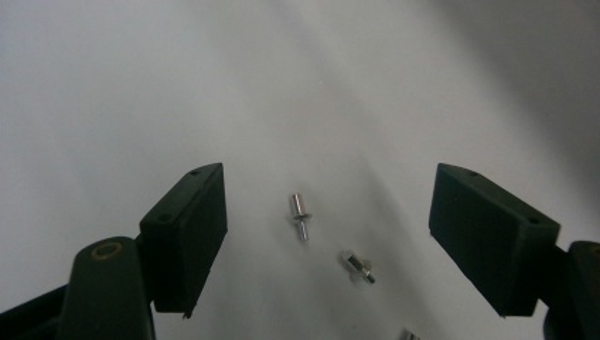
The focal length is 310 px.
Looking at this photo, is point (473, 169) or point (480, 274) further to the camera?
point (473, 169)

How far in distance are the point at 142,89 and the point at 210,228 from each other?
0.090m

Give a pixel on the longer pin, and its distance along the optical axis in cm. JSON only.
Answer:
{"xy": [300, 216], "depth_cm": 12.9}

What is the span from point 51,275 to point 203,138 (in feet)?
0.271

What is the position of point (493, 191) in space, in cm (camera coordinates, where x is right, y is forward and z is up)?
(4.9, 7.8, -0.6)

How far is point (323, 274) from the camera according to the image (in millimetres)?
125

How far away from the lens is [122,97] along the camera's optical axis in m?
0.139

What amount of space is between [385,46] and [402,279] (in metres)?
0.104

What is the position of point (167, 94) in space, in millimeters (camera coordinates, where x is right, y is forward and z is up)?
(-60, 139, 34)

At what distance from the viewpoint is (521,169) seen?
13.3cm

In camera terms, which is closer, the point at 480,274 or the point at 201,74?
the point at 480,274

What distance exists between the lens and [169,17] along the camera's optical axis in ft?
0.480

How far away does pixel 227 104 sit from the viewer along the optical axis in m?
0.139

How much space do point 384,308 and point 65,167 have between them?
0.482 feet

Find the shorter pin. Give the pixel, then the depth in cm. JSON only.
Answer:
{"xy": [358, 267], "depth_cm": 12.4}

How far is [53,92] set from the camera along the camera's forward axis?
139mm

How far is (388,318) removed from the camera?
0.122 m

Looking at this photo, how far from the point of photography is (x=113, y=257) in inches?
2.44

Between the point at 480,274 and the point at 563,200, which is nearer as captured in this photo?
the point at 480,274
